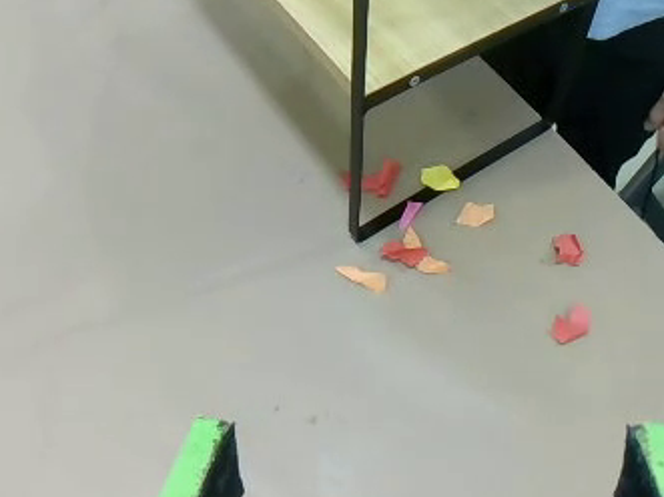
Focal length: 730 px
(1) Which is the more faraway one, the spot at pixel 474,341 or the spot at pixel 271,27?
[A] the spot at pixel 271,27
[B] the spot at pixel 474,341
Solution: A
(2) what depth is the spot at pixel 7,347 at
[A] 54.1 cm
[B] 108.8 cm
[C] 26.9 cm
[D] 218.8 cm
Solution: A
(3) How far does the spot at pixel 434,251 lie from the point of view of this shot?
[A] 22.1 cm
[B] 53.2 cm
[C] 34.3 cm
Solution: B
